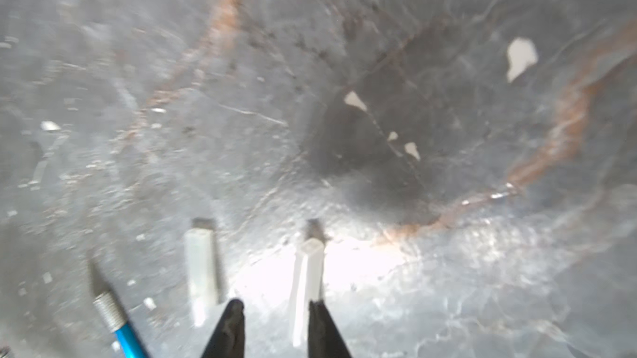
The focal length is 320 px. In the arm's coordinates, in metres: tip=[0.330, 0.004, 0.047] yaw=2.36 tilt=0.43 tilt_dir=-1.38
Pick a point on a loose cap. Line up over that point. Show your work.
Loose cap: at (306, 277)
Where the gripper would land: (315, 246)
Offset right in the picture ~ -0.003 m
Offset up in the picture ~ -0.014 m
Picture right, in the arm's axes = (cos(yaw), sin(yaw)) = (cos(2.36), sin(2.36)) = (-0.710, 0.704)
Picture up, in the arm's axes = (-sin(yaw), cos(yaw)) = (-0.704, -0.710)
Move = offset right * picture right + offset up * picture up = -0.003 * (-0.710, 0.704) + (-0.014) * (-0.704, -0.710) = (0.012, 0.008) m
Target = tip + move = (0.330, 0.004) + (0.012, 0.008) = (0.342, 0.012) m
Distance to move = sqrt(0.012**2 + 0.008**2) = 0.014 m
Lined up already (within 0.02 m)? 0.014 < 0.02, so yes
